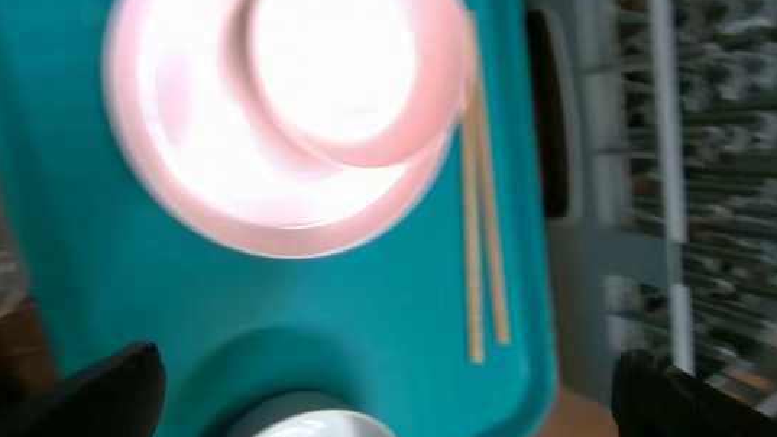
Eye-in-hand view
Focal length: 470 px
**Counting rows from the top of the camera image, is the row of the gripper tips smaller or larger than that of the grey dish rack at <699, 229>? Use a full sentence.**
The row number is larger for the gripper tips.

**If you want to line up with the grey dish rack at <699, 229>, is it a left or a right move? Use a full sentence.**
Compared with the jaws, the grey dish rack at <699, 229> is off to the right.

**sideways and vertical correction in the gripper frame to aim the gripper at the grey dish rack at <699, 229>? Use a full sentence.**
The in-plane displacement from the gripper axis to the grey dish rack at <699, 229> amounts to 27.3 cm to the right and 13.1 cm down.

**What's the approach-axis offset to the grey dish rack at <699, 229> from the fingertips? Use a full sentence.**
The fingertips would draw even with the grey dish rack at <699, 229> after a forward move of 28.9 cm.

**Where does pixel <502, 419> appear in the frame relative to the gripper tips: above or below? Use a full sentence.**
Pixel <502, 419> appears below the gripper tips in the frame.

